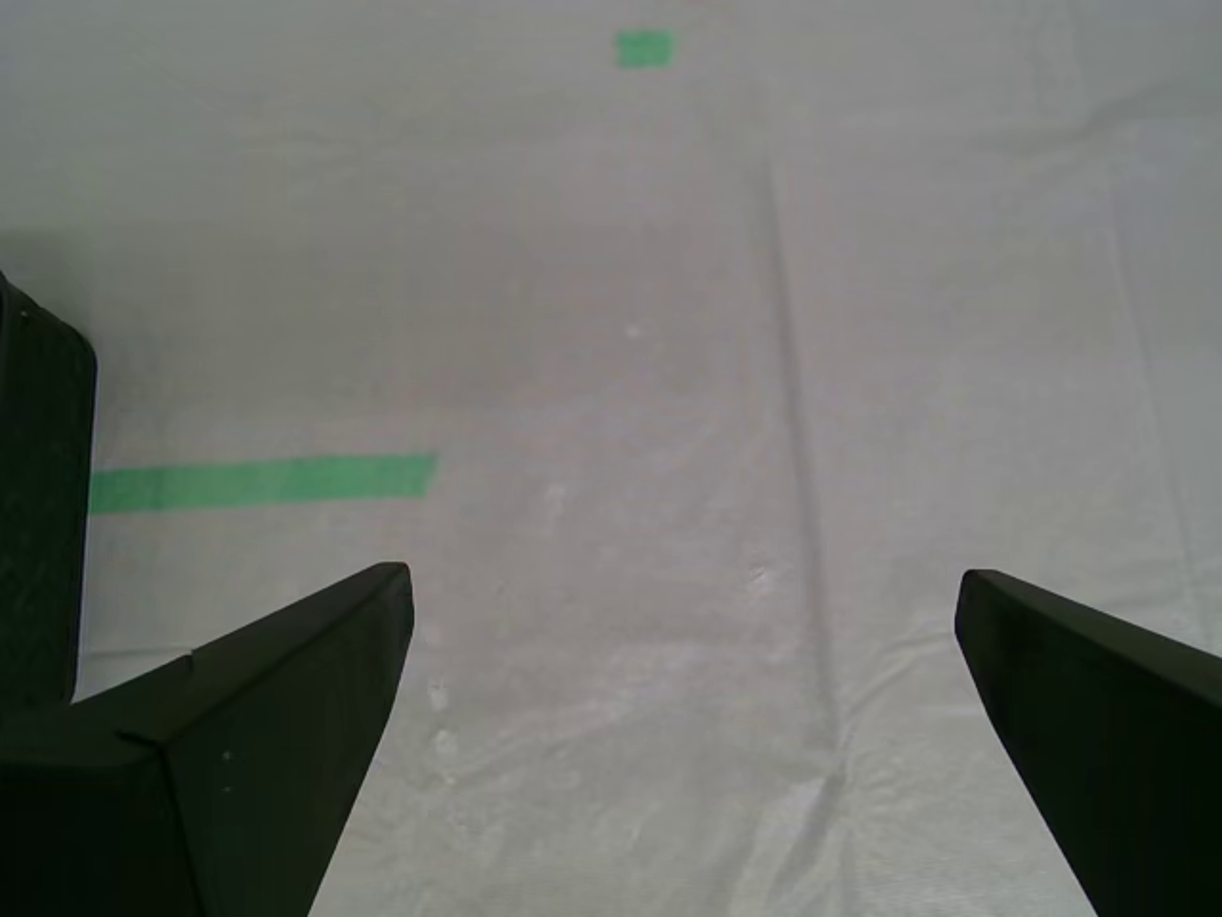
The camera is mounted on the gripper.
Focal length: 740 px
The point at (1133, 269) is 0.0 centimetres above the tabletop.
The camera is 31.7 centimetres above the tabletop.
